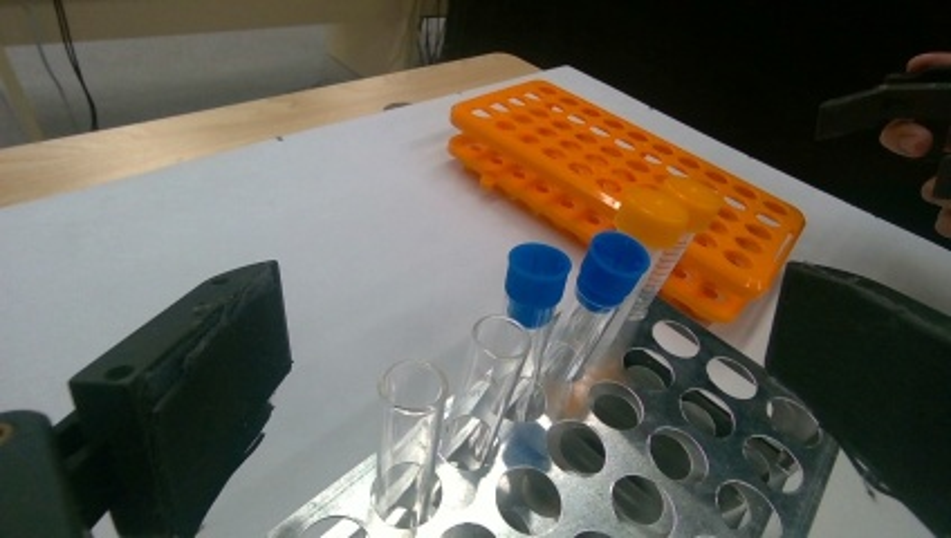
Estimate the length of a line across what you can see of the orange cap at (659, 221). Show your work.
Actual size ~ 2.1 cm
Opposite edges: (621, 202), (683, 233)
Size in the image = sqrt((683 - 621)**2 + (233 - 202)**2) = 69 px
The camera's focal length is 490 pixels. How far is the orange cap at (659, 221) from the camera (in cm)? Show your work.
Depth = focal length * actual size / size in the image = 490 * 2.1 / 69 = 14.9 cm
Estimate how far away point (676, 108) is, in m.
1.13
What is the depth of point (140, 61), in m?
1.80
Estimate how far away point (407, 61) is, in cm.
180.1
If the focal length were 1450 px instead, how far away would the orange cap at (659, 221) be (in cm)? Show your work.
Depth = focal length * actual size / size in the image = 1450 * 2.1 / 69 = 44.1 cm
